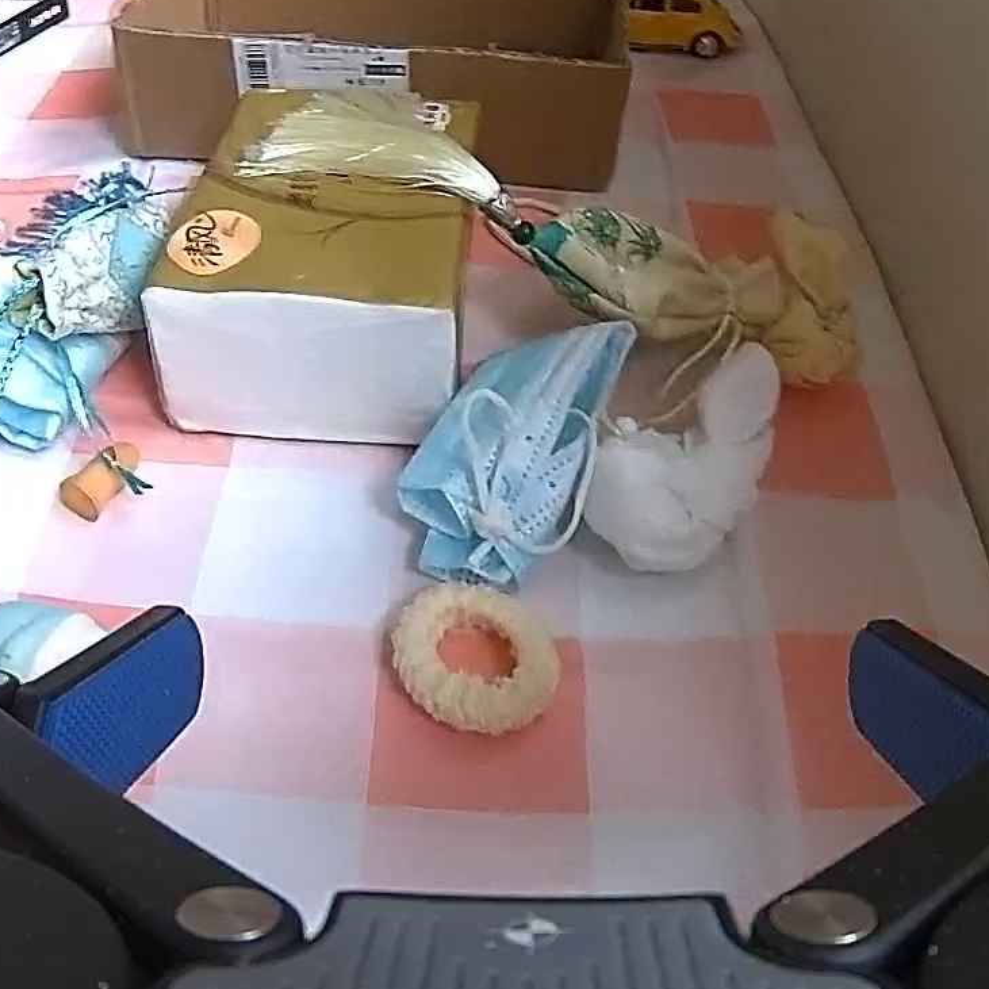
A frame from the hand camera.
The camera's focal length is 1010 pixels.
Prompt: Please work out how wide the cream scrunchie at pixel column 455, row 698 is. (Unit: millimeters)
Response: 45 mm

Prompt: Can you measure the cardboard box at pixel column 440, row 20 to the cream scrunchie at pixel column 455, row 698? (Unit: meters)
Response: 0.387 m

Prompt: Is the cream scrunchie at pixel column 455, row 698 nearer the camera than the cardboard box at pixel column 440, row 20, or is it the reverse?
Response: the cream scrunchie

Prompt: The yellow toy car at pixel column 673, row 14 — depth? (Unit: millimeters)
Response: 550 mm

